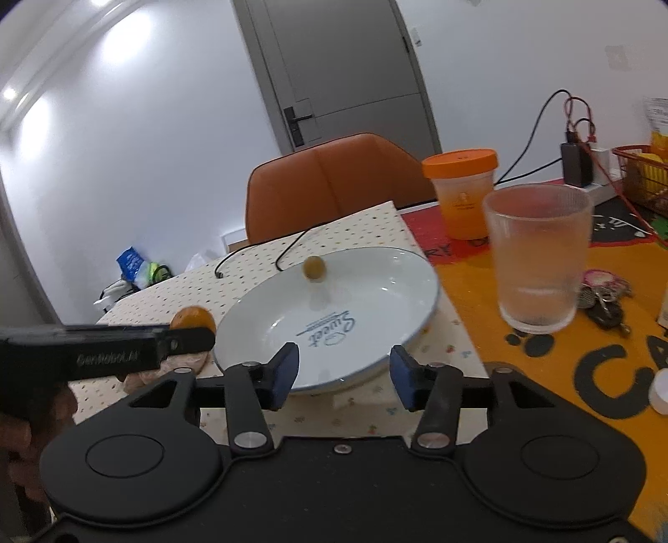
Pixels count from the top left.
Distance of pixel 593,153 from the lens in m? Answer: 0.330 meters
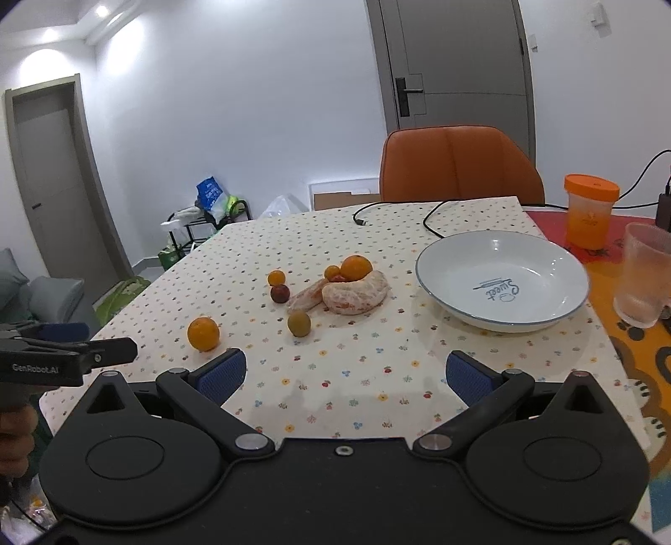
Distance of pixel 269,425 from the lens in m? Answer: 0.232 meters
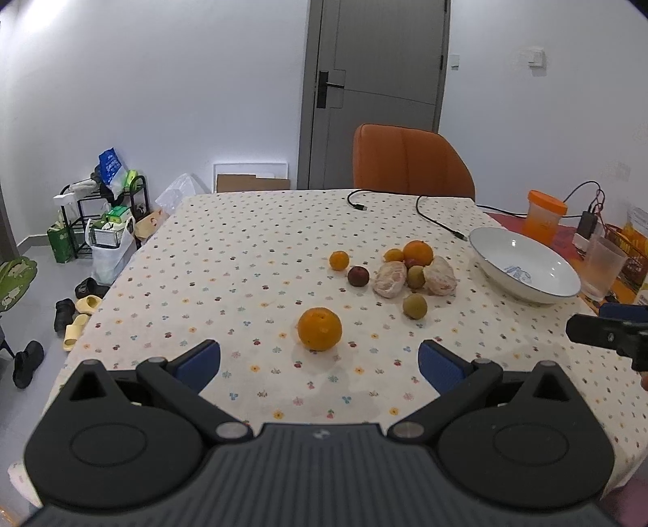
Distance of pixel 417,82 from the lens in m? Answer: 1.548 meters
